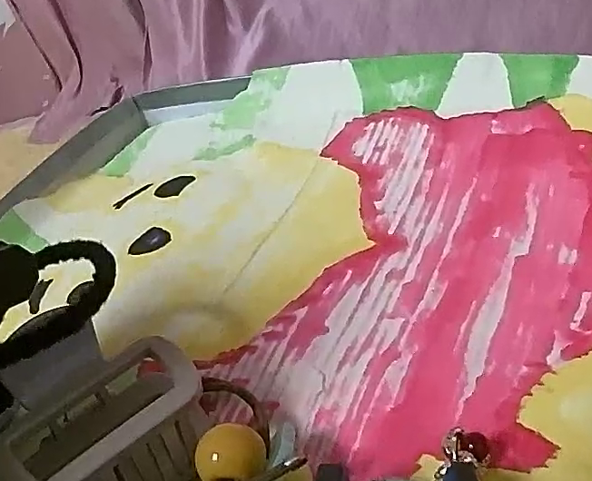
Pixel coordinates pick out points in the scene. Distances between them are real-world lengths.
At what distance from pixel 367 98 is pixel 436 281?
0.124 metres

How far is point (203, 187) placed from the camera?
281 millimetres

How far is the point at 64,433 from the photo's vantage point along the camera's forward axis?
132 millimetres

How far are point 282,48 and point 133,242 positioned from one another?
65.2 centimetres

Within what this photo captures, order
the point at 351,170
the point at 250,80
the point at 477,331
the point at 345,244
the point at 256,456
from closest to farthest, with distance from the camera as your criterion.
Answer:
the point at 256,456
the point at 477,331
the point at 345,244
the point at 351,170
the point at 250,80

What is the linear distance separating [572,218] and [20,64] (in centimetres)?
198.0

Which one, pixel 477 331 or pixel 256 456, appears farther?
pixel 477 331

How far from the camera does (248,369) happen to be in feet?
0.564

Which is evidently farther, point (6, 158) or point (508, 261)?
point (6, 158)

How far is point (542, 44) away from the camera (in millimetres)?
749

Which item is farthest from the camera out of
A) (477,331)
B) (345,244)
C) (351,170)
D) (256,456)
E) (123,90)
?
(123,90)

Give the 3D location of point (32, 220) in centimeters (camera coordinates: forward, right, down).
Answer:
(29.9, -15.3, -1.7)

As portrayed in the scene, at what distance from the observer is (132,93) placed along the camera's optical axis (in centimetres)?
145.7

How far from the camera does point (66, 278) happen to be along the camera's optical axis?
0.255m

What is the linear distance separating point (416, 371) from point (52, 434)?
0.103m

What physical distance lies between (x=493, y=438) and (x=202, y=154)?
0.754 feet

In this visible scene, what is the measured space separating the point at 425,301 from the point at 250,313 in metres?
0.061

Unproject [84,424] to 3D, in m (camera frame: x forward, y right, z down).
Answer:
(0.135, -0.058, 0.046)

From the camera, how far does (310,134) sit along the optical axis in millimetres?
281

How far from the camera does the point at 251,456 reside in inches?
4.86

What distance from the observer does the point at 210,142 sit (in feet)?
1.034

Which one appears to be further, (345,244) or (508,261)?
(345,244)

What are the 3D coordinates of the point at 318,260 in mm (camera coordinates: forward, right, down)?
(211, 8, 8)
